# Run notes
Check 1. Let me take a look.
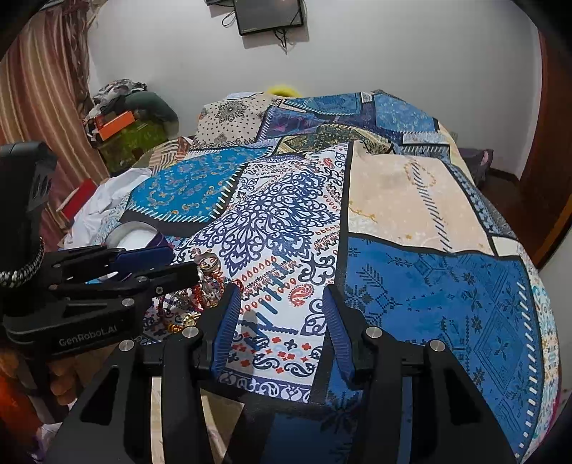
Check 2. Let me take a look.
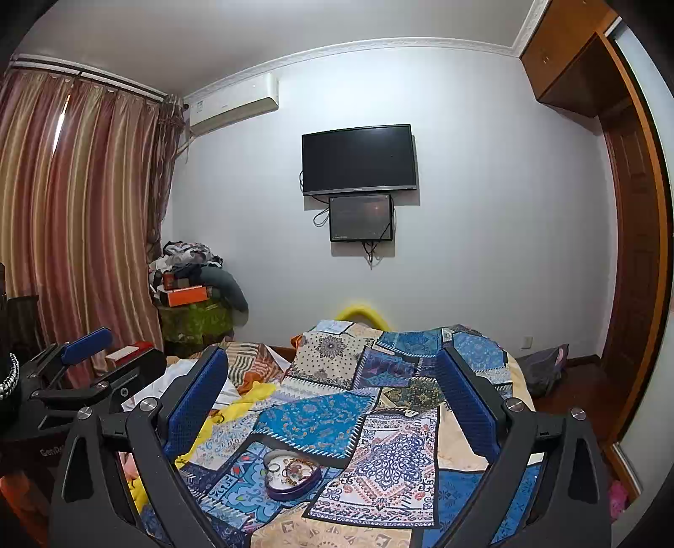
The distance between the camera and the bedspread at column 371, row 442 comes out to 439 mm.
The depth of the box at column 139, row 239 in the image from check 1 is 237 mm.
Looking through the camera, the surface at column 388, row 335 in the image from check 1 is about 74 mm away.
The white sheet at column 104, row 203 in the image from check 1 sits 648 mm from the camera.
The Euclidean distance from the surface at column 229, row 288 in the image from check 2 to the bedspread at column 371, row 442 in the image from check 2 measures 1586 mm.
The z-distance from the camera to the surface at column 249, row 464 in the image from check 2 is 373 mm.
